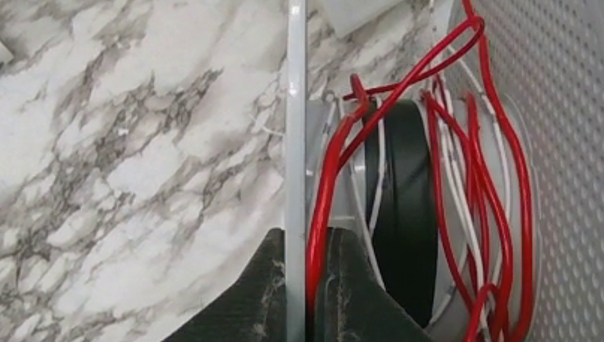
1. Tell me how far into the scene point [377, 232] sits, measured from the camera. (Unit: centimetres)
About 17.3 cm
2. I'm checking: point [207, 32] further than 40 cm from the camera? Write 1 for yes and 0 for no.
1
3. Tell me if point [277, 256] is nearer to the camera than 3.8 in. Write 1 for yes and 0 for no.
0
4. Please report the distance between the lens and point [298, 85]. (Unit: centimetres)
About 13.0 cm
